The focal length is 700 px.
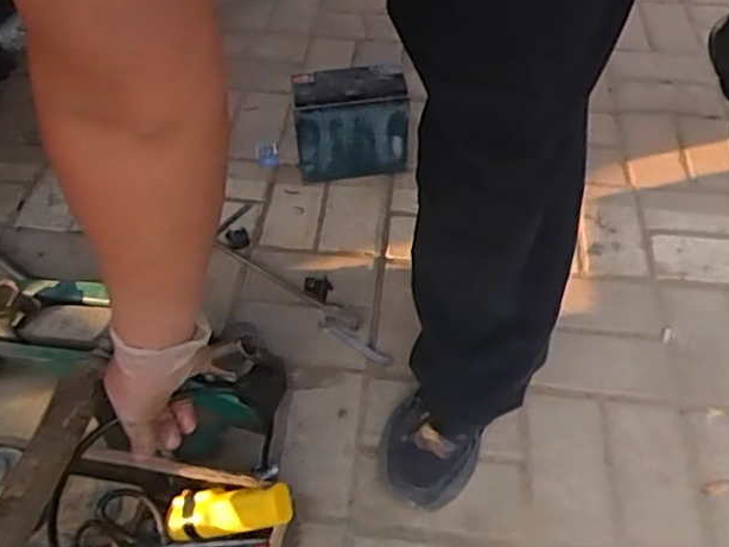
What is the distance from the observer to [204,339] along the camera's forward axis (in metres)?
0.53

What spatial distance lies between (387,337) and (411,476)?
21.0 cm

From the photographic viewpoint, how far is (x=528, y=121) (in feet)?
1.67

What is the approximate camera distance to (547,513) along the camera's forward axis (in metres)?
0.81

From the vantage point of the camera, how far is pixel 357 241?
1.04 metres

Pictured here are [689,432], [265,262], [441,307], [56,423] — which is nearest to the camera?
[56,423]

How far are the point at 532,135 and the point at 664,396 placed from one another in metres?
0.53

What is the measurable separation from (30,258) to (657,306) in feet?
2.88

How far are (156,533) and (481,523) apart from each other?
0.35m

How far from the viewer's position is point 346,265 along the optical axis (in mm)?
1007

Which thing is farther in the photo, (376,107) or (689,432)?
(376,107)

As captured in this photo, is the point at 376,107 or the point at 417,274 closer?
the point at 417,274

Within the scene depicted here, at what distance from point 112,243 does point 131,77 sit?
137mm

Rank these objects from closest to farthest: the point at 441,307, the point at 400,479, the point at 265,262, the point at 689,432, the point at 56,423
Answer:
the point at 56,423, the point at 441,307, the point at 400,479, the point at 689,432, the point at 265,262

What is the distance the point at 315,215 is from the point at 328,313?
19.1 centimetres

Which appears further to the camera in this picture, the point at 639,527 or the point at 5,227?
the point at 5,227

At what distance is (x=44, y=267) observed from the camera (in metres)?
0.98

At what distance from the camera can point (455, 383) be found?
74.4 centimetres

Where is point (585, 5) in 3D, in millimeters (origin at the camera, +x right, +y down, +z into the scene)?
(152, -184, 478)

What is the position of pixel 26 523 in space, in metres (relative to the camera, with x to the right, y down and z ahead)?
(-0.256, 0.190, 0.540)

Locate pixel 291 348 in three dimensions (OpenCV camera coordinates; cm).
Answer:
(-9.6, 9.7, 92.7)

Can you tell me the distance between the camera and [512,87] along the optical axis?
491mm

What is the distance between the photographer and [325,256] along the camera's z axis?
1.01m
